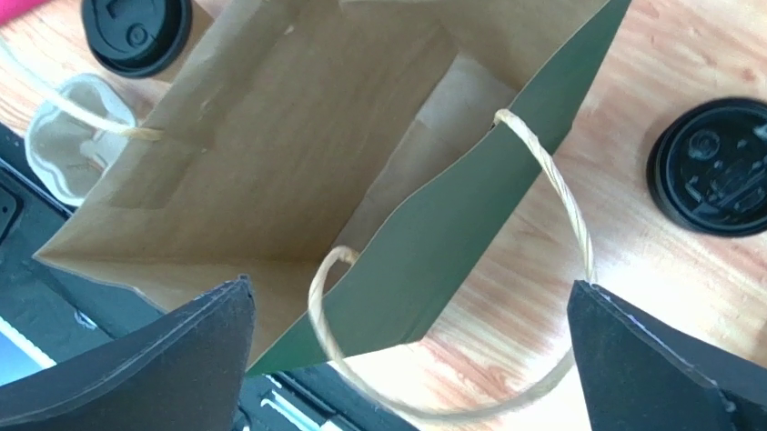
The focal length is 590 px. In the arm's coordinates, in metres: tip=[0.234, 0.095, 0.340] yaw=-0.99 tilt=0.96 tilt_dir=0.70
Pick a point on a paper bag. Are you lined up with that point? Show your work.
Paper bag: at (343, 45)
Where the gripper would land if lowered straight down: (487, 274)
Error right in the image ≈ -0.061 m
Error up in the image ≈ 0.124 m
Image right, in the arm's axes = (cos(yaw), sin(yaw)) = (cos(-0.99), sin(-0.99)) = (0.549, -0.836)
Image up, in the arm's axes = (-sin(yaw), cos(yaw)) = (0.836, 0.549)
Move = error right × image right + error up × image up = -0.061 × (0.549, -0.836) + 0.124 × (0.836, 0.549) = (0.070, 0.119) m
Goal = tip + move = (0.234, 0.095) + (0.070, 0.119) = (0.304, 0.214) m
Distance to move = √(0.070² + 0.119²) = 0.138 m
Lined up (within 0.02 m)? 0.138 ≥ 0.02, so no
